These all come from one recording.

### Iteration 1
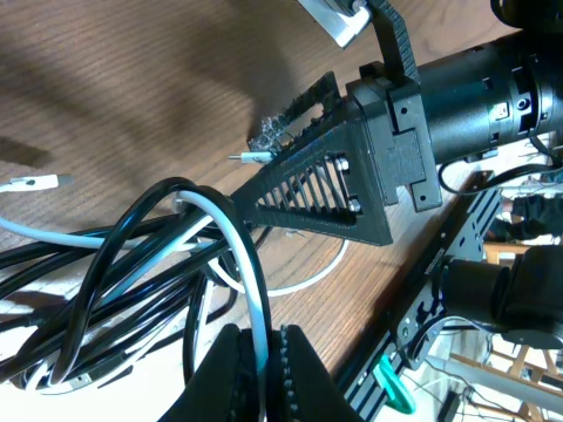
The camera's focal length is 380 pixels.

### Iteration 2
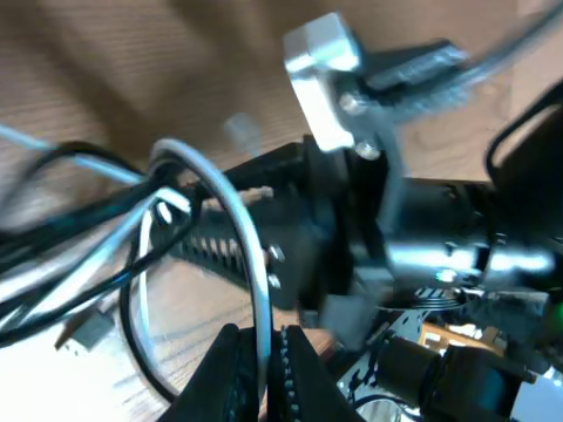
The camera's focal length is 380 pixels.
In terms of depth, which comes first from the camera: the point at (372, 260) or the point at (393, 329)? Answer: the point at (372, 260)
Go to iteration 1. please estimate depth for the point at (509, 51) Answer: 0.189 m
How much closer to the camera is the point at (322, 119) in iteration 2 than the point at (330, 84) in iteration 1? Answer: 0.125 m
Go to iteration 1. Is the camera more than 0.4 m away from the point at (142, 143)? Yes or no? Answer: no
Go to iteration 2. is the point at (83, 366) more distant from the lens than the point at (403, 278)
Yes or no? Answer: yes
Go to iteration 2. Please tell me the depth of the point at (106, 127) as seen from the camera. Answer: 0.215 m
